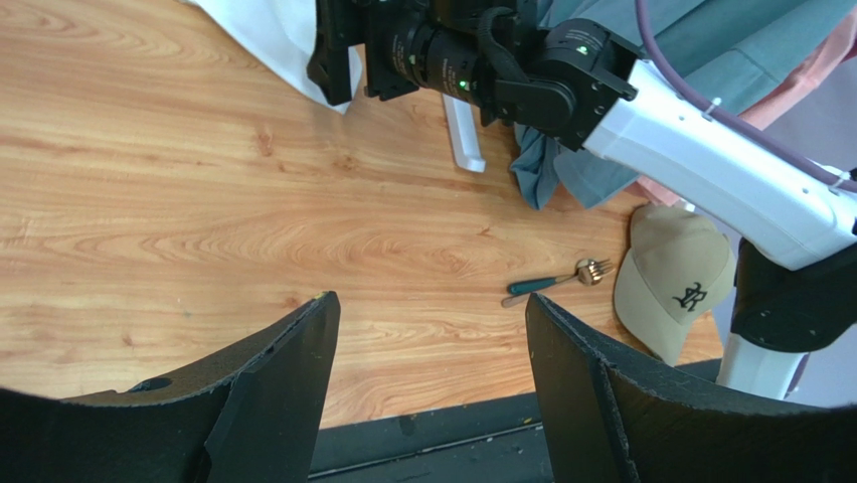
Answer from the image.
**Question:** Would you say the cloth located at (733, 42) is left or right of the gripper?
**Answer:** right

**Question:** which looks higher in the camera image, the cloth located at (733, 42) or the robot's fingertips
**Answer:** the cloth located at (733, 42)

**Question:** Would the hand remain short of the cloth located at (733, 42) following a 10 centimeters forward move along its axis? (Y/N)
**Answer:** Y

